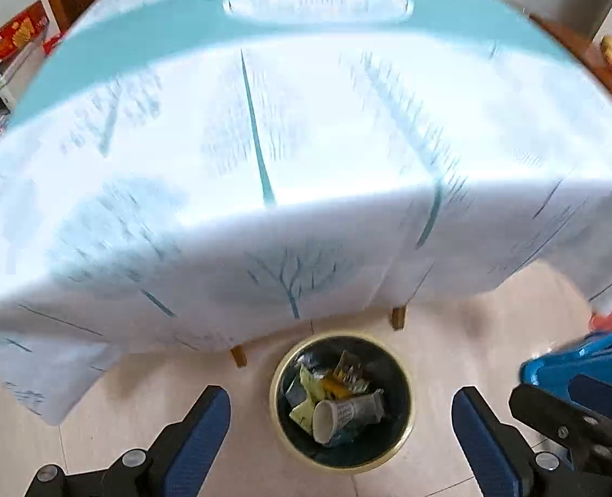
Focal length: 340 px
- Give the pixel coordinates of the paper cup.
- column 347, row 414
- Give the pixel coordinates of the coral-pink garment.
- I don't see a coral-pink garment.
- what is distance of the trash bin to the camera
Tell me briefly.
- Its depth is about 0.519 m.
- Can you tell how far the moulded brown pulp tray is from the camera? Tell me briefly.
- I can't spot any moulded brown pulp tray.
